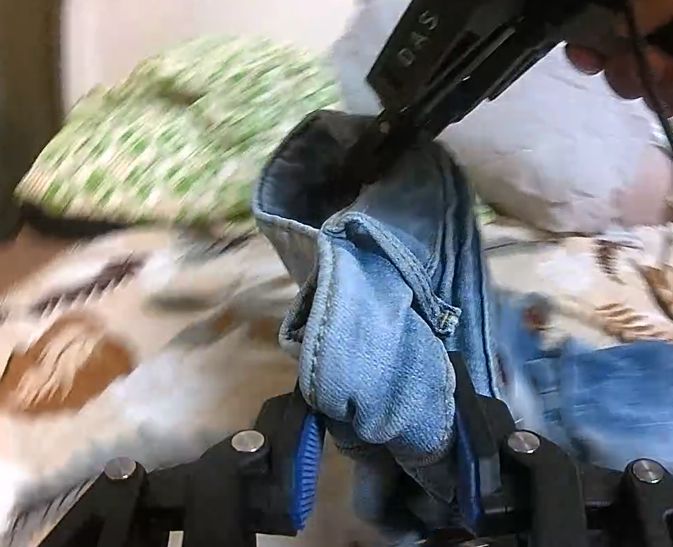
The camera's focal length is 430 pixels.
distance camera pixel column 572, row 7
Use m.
approximately 0.096 m
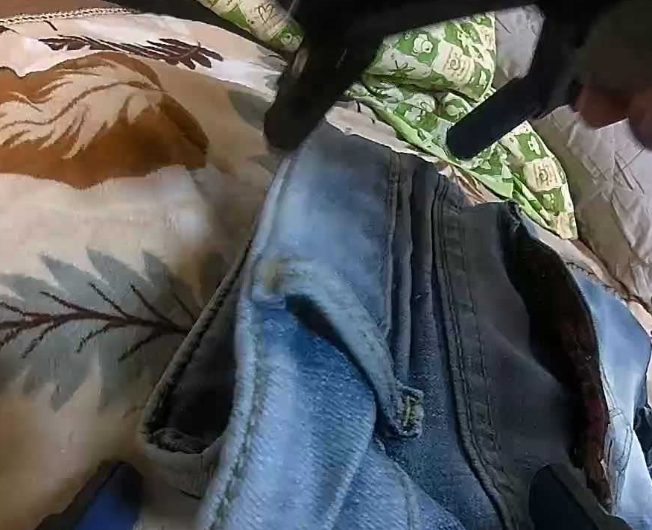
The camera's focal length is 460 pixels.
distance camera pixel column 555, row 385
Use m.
approximately 0.126 m
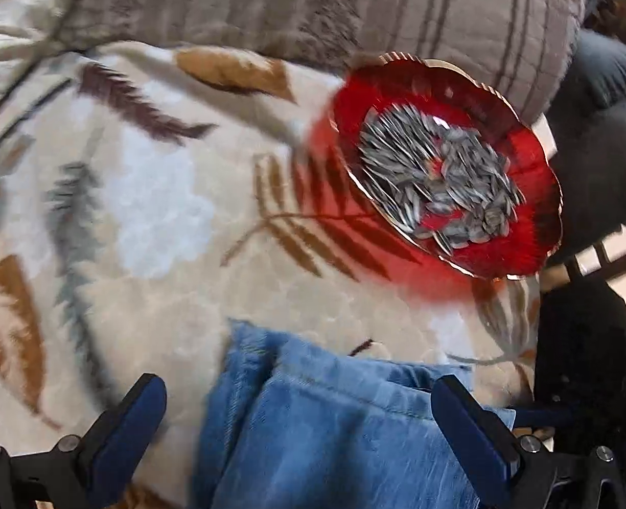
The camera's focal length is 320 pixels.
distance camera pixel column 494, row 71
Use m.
approximately 0.228 m
